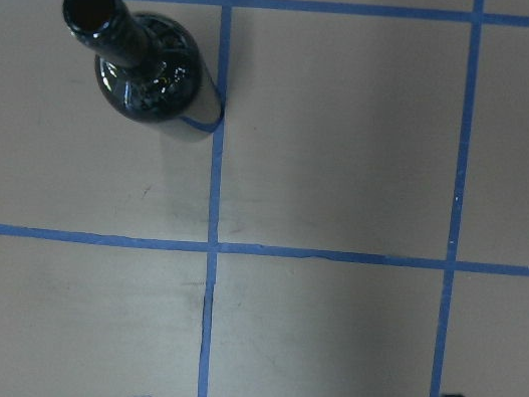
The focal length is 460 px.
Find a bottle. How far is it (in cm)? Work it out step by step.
Location: (152, 74)
Endpoints: (98, 85), (191, 36)
Span in pixels = sqrt((191 - 98)^2 + (85 - 36)^2) = 105 px
Real span ≈ 6.7 cm
Depth = focal length * real span / span in pixels = 460 * 6.7 / 105 = 29.4 cm
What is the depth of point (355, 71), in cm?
45.2
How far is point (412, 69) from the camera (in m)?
0.45
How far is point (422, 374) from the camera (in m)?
0.48
